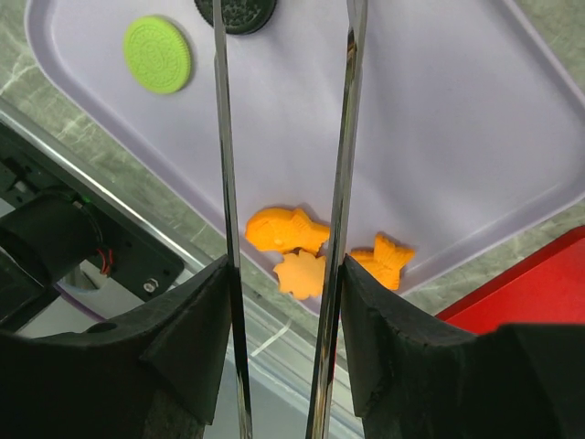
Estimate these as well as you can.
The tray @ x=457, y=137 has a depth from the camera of 20.5 cm.
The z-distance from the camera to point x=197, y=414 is 9.5 cm.
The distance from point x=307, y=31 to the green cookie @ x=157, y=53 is 9.3 cm.
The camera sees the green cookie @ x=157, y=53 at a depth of 21.7 cm.
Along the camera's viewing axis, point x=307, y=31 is 19.6 cm out.
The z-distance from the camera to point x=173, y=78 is 22.2 cm.
